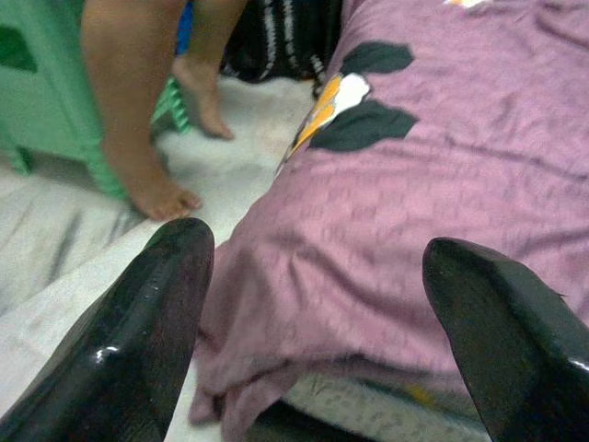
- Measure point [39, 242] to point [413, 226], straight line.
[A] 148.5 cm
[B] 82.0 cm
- [B]
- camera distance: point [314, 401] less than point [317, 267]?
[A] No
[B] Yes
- [A]
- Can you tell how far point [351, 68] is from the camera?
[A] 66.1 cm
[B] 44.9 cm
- [B]
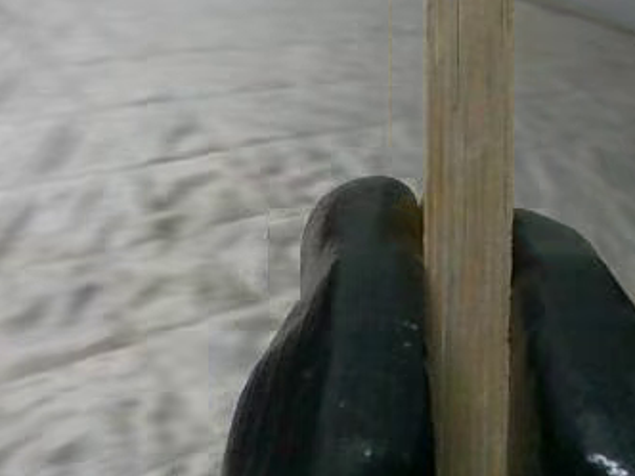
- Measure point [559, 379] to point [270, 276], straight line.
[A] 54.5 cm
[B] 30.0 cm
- [A]
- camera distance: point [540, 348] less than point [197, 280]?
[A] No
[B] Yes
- [B]
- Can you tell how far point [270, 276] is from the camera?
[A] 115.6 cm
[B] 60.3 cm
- [B]
